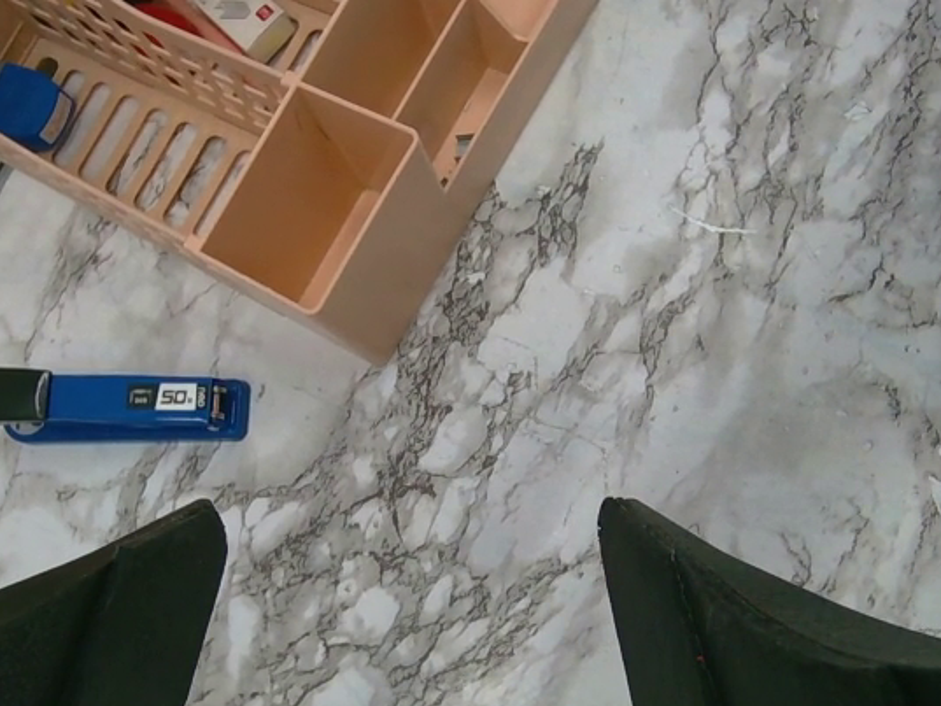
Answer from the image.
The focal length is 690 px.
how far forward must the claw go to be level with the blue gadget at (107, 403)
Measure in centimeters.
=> 14.2
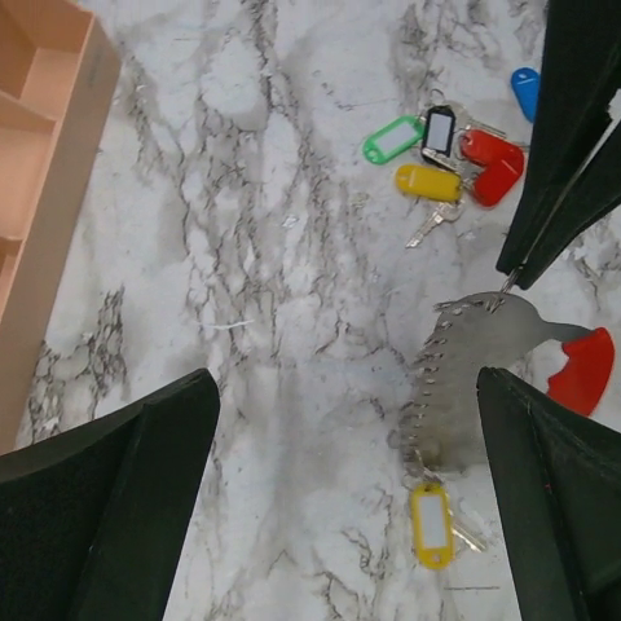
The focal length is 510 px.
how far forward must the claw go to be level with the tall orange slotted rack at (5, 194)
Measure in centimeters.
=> 17.8
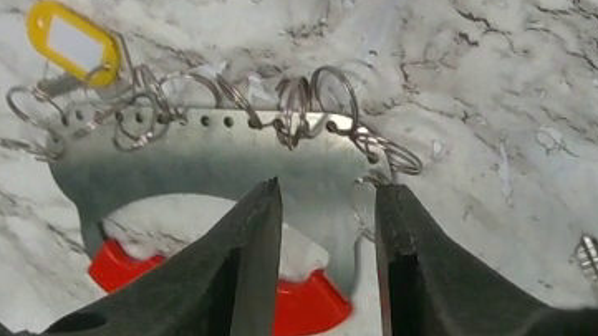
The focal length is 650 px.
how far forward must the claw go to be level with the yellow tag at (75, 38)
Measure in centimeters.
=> 10.7
